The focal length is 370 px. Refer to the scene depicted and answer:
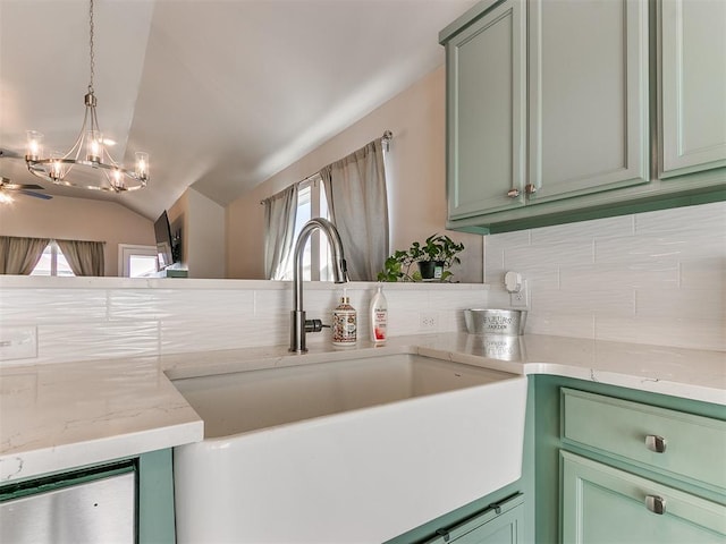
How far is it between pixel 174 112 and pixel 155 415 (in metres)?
3.14

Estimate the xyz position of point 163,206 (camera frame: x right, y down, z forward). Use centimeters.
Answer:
(-188, -62, 351)

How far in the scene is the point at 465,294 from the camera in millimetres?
1604

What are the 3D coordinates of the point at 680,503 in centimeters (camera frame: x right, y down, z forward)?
(60, 44, 70)

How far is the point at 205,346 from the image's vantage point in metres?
1.03

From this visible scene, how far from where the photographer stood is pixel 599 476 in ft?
2.68

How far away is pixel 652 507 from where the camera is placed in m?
0.73

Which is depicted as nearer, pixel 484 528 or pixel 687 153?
pixel 484 528

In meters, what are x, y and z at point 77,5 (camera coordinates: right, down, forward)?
(-1.60, -1.50, 2.08)

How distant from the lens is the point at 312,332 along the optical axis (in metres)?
1.10

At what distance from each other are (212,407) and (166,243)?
276 centimetres

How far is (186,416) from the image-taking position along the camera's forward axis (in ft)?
1.63

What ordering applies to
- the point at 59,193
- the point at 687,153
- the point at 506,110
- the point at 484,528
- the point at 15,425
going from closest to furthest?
the point at 15,425
the point at 484,528
the point at 687,153
the point at 506,110
the point at 59,193

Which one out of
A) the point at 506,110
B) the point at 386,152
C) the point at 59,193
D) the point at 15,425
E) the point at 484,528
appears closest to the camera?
the point at 15,425

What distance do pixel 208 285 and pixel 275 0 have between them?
1.52m

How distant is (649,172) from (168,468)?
49.7 inches

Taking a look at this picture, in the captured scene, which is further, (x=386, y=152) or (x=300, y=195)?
(x=300, y=195)

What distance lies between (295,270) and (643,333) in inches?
44.9

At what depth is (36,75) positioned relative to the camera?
239 cm

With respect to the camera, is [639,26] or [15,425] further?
[639,26]

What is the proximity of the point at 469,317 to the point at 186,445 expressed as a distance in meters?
1.21

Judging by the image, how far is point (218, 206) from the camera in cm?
444

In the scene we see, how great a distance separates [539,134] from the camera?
4.09 feet
